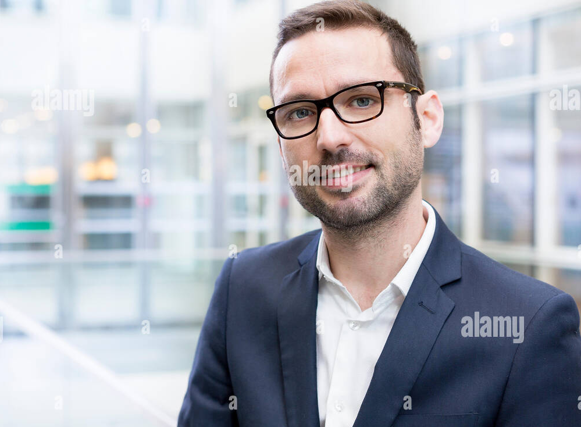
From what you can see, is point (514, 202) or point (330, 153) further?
point (514, 202)

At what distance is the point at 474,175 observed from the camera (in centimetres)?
533

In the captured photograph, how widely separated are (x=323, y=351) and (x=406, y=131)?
0.46 meters

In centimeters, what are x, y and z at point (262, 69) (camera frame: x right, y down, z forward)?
(-29, -152, 654)

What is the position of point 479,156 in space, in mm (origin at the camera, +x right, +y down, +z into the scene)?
(1636, -495, 5281)

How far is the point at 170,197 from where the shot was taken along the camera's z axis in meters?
7.20

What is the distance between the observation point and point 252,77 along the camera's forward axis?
6697mm

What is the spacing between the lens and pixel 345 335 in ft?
3.91

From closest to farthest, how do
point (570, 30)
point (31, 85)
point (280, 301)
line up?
point (280, 301) < point (570, 30) < point (31, 85)

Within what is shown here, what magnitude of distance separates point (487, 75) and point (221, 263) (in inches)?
112

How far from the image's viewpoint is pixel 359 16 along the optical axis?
1.18m

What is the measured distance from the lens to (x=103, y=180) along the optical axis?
6993 mm

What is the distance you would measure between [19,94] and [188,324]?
317 cm

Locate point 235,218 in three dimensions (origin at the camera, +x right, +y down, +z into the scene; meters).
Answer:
(-0.64, 0.06, 7.24)

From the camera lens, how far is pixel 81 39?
6778mm

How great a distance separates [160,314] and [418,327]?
5205mm

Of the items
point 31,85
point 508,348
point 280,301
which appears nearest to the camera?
point 508,348

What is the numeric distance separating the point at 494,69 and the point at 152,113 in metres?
3.84

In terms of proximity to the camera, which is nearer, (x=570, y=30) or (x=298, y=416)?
(x=298, y=416)

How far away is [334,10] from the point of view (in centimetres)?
116

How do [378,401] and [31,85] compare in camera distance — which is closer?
[378,401]

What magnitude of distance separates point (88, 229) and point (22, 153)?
106cm

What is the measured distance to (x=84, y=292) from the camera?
632 centimetres
